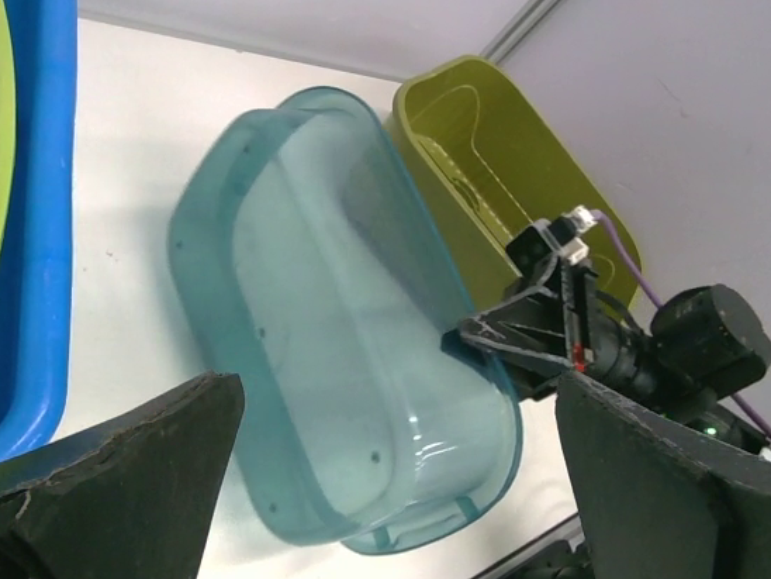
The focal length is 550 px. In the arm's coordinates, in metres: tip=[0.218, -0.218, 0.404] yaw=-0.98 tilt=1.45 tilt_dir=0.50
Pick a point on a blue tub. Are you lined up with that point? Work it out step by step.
Blue tub: pixel (6, 409)
Where the gripper would land if lowered straight down: (104, 547)
Error right in the picture: about -0.087 m
Error up in the picture: about 0.020 m
Picture right, in the arm's axes = (cos(yaw), sin(yaw)) = (cos(-0.98), sin(-0.98)) = (0.557, -0.830)
Picture up, in the arm's axes = (-sin(yaw), cos(yaw)) = (0.830, 0.557)
Move = error right * picture right + error up * picture up = -0.087 * (0.557, -0.830) + 0.020 * (0.830, 0.557) = (-0.032, 0.083) m
New position = tip + move = (0.218, -0.218) + (-0.032, 0.083) = (0.186, -0.135) m
Length of the move = sqrt((-0.032)^2 + 0.083^2) = 0.089 m
Lined up (within 0.02 m)? 0.089 >= 0.02, so no
